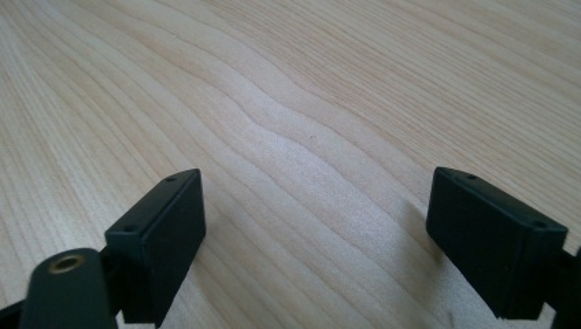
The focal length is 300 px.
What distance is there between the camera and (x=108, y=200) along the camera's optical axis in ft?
0.352

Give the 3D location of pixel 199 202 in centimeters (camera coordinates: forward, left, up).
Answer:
(8.6, 2.6, -1.1)

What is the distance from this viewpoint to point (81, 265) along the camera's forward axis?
0.179ft

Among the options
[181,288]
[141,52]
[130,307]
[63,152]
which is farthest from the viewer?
[141,52]

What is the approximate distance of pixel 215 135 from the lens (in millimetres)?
121

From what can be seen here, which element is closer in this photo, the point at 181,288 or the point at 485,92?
the point at 181,288

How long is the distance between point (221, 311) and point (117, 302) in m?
0.040

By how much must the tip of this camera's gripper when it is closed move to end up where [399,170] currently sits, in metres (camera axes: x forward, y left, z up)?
(0.001, -0.033, 0.004)

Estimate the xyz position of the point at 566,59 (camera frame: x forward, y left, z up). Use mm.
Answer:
(144, -134, 51)

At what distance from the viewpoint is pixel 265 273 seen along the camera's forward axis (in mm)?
96

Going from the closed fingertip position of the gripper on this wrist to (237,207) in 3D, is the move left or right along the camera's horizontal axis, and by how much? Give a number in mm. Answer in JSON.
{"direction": "left", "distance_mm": 27}

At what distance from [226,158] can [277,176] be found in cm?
2.1

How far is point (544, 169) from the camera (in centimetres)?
11.4

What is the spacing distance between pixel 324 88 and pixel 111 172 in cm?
9.3

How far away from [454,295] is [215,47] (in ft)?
0.467

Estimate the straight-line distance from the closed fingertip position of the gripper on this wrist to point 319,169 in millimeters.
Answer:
6

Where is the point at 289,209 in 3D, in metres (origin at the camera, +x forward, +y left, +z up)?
(0.106, 0.000, -0.016)

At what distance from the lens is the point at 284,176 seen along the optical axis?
0.112 m

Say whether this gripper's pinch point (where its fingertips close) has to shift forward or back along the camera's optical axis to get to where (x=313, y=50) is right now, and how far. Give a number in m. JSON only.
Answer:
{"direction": "forward", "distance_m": 0.033}

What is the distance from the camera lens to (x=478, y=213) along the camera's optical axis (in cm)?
6.9

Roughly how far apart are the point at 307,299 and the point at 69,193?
0.093 meters

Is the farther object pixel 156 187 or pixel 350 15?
pixel 350 15

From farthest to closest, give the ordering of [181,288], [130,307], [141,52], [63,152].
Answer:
[141,52] → [63,152] → [181,288] → [130,307]

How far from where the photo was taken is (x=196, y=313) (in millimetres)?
90

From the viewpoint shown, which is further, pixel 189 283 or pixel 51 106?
pixel 51 106

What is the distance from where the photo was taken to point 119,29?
15.3 centimetres

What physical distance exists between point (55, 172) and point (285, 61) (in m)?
0.106
